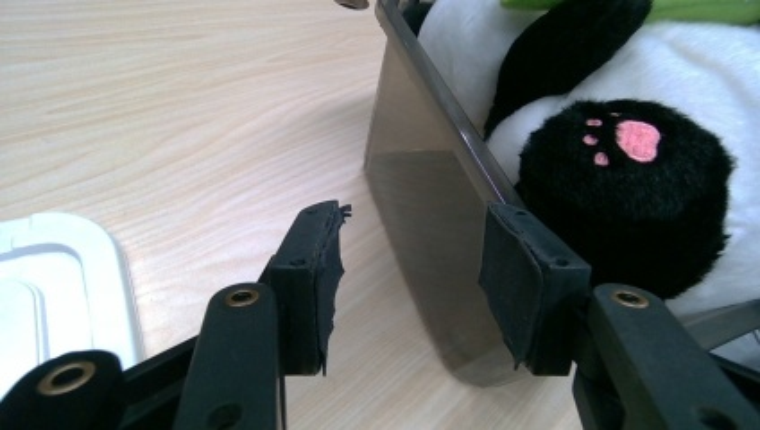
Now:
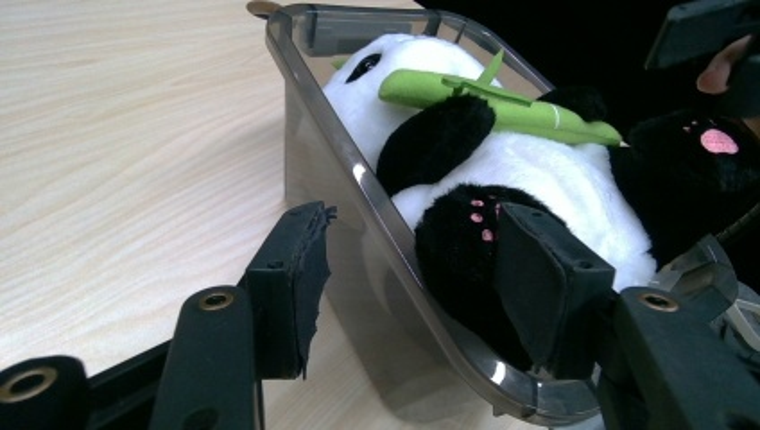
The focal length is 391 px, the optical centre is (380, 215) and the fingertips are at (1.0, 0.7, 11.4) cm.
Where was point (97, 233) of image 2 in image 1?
[208, 184]
